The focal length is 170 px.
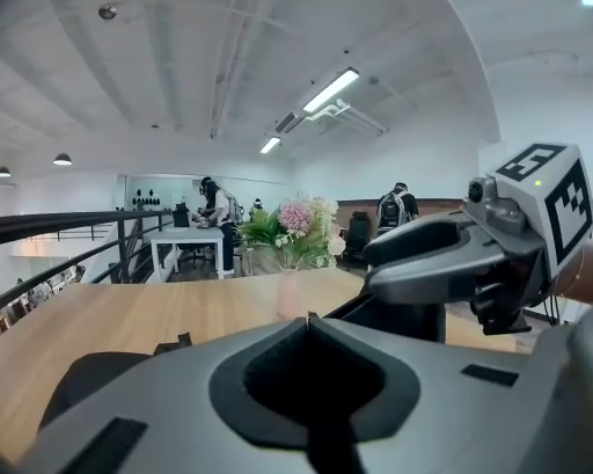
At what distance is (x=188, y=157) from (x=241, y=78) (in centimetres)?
320.5

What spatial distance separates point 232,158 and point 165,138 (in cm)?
219.3

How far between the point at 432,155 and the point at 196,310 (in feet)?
11.16

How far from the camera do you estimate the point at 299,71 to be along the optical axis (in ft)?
7.46

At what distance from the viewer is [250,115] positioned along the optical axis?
12.182 feet

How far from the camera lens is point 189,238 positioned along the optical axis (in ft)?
5.95

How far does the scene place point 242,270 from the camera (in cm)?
297.0

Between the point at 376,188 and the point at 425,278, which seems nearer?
the point at 425,278

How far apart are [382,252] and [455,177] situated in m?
3.06

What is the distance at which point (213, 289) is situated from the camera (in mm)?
561

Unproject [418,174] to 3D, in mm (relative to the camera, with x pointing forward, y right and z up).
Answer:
(2462, 2046, 1054)

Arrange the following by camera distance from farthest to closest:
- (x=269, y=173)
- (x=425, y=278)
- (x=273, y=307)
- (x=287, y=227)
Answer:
1. (x=269, y=173)
2. (x=273, y=307)
3. (x=287, y=227)
4. (x=425, y=278)

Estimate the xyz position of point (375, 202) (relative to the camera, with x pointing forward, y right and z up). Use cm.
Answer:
(328.4, 159.6, 70.2)

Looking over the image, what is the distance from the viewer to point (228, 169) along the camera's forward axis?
5119mm

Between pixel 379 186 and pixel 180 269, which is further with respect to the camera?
pixel 379 186

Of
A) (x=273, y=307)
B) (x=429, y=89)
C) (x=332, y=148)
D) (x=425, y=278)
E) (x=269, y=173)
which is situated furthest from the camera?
(x=269, y=173)

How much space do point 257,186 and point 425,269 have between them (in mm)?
5712

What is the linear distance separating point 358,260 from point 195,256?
11.001 feet

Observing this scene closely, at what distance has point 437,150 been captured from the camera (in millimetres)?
2139

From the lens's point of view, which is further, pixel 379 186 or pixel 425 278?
pixel 379 186

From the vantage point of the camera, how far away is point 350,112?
246.0 cm

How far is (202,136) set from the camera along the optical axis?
4.70 m

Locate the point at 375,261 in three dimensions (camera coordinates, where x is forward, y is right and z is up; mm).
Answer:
(164, 79, -25)
